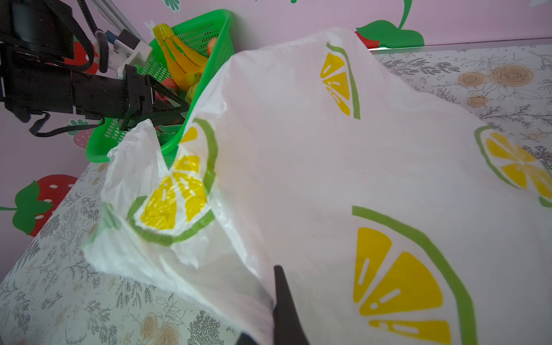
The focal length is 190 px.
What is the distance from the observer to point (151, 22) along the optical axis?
1.879 feet

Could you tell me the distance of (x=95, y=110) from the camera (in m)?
0.28

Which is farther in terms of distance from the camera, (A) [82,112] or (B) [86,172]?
(B) [86,172]

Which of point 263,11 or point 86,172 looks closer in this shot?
point 263,11

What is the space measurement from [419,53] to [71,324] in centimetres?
73.1

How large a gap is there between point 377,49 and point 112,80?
1.526ft

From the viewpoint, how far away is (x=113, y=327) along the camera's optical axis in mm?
300

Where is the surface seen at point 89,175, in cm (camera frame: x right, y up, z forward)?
(-49.4, -2.1, 52.2)

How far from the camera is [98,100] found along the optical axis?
27.4 centimetres

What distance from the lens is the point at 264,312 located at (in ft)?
0.23

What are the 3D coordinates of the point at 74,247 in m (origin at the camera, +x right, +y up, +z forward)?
(-0.428, -0.160, 0.416)

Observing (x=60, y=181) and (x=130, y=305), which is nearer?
(x=130, y=305)

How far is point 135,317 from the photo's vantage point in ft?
0.97

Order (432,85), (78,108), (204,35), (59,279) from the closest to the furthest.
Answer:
(78,108)
(432,85)
(59,279)
(204,35)

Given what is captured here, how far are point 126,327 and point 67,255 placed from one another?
0.819 ft

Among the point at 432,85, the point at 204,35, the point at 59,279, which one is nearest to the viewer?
the point at 432,85

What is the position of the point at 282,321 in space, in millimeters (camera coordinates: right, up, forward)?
(3, -46, 61)

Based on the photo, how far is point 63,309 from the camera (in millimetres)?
350

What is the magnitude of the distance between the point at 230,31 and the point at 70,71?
350 mm

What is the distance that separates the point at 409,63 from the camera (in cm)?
32.4

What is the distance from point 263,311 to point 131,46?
16.15 inches

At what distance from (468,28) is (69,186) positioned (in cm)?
98.7

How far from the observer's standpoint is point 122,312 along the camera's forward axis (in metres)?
0.31
